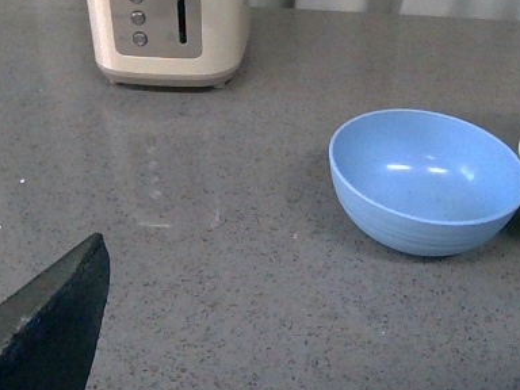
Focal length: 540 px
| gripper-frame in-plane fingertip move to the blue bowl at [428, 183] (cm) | right: 10.5, then down: 16.4 |
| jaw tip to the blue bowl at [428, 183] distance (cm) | 32.6 |
